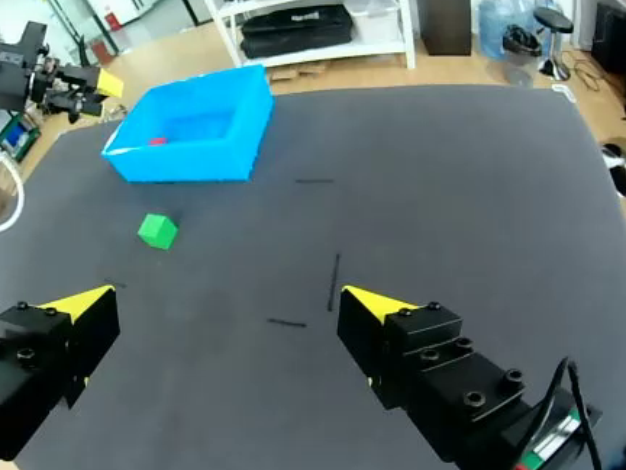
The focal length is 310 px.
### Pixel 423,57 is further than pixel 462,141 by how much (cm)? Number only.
127.7

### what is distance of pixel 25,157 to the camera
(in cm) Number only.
235.2

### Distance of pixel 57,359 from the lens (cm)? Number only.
5.4

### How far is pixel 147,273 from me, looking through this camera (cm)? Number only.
32.6

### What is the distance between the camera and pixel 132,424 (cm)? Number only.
22.6

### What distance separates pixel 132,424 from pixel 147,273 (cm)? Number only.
18.3

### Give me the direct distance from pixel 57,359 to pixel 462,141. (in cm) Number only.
40.5

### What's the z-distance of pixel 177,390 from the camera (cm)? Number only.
24.6

